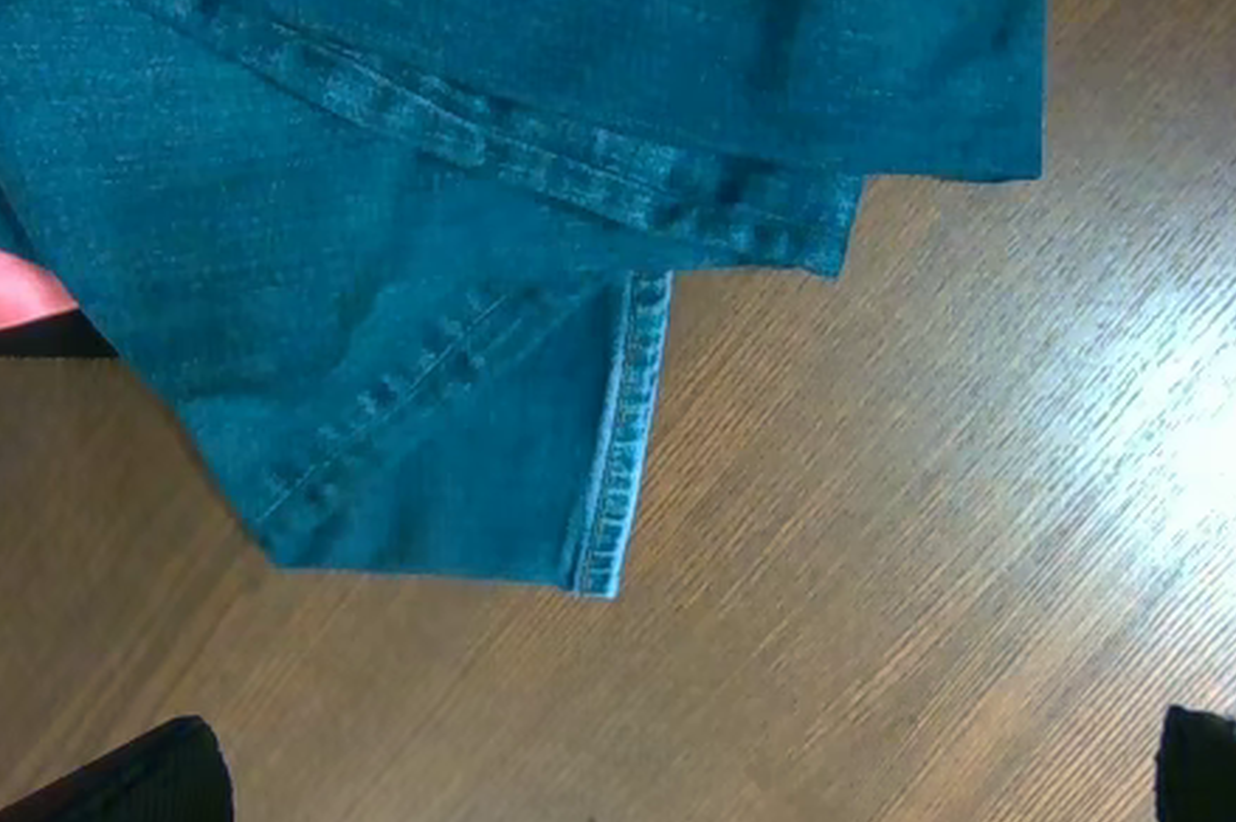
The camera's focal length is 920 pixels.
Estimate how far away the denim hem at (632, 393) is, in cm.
29.1
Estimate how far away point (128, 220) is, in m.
0.205
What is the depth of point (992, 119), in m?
0.250
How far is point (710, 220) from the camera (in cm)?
25.3
